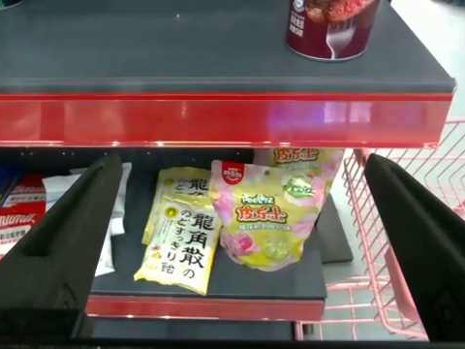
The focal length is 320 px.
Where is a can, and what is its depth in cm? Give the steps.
Location: (329, 23)
Opposite edges: (287, 30), (370, 30)
Apparent size = 370 - 287 = 83 px
Real size ≈ 6.0 cm
Distance from the camera = focal length * real size / apparent size = 320 * 6.0 / 83 = 23.1 cm
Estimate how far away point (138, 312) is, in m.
0.575
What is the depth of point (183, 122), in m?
0.234
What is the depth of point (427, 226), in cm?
8.7
